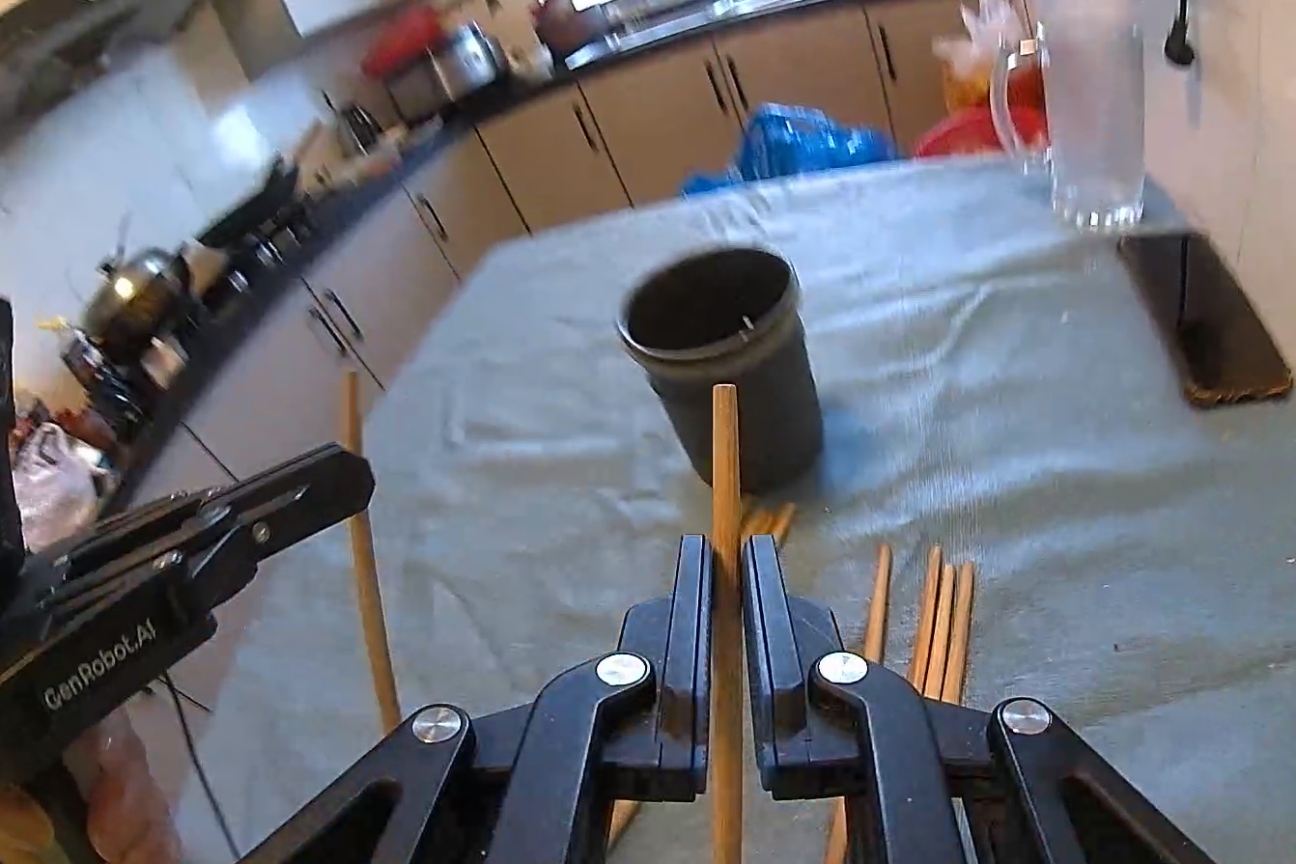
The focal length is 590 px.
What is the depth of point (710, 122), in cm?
136.9
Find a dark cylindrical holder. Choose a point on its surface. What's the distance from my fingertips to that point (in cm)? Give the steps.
Where the fingertips would meet: at (721, 561), depth ≈ 12.9 cm
Dark cylindrical holder: at (718, 317), depth ≈ 29.2 cm
Ahead = object depth − fingertip depth = 29.2 − 12.9 = 16.3 cm
Right of the fingertips ≈ 0.0 cm
Down from the fingertips ≈ -7.6 cm
Distance = √(ahead² + right² + down²) = √(16.3² + 0.0² + (-7.6)²) = 18.0 cm
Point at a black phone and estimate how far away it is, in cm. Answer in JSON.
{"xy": [1223, 351], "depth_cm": 24.6}
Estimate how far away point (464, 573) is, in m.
0.315
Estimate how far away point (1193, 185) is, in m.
0.481
